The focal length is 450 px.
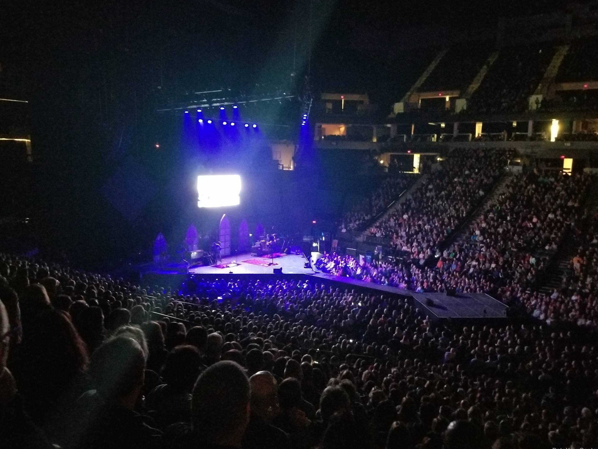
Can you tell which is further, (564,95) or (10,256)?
(564,95)

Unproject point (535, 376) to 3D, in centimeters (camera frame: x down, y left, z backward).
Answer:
(333, -519, -993)

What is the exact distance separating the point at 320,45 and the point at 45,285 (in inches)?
1409

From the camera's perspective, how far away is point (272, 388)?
11.2 feet

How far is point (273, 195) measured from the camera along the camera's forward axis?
29.6 metres

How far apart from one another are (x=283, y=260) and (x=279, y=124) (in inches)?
395

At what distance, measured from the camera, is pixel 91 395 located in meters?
2.37

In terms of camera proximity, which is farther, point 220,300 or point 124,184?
point 124,184

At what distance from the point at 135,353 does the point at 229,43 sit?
2851 cm

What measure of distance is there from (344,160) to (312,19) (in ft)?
34.1

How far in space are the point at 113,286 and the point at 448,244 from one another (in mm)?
15416

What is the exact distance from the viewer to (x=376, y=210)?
27.4m

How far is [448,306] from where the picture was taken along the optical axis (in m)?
15.5

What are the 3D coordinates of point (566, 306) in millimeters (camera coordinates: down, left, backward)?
(2624, -8550, -14473)

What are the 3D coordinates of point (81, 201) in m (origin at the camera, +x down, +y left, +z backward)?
(-1.05, 10.09, -20.96)

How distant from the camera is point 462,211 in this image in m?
23.4

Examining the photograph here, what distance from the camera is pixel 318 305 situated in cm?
1398

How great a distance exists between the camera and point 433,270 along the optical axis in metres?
19.2

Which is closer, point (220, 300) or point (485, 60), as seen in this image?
point (220, 300)

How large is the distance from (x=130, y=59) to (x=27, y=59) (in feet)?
14.5

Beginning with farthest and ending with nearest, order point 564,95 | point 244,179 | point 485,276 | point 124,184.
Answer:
point 564,95
point 244,179
point 124,184
point 485,276

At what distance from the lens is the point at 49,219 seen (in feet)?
66.7

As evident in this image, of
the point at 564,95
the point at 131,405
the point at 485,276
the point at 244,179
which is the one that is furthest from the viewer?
the point at 564,95
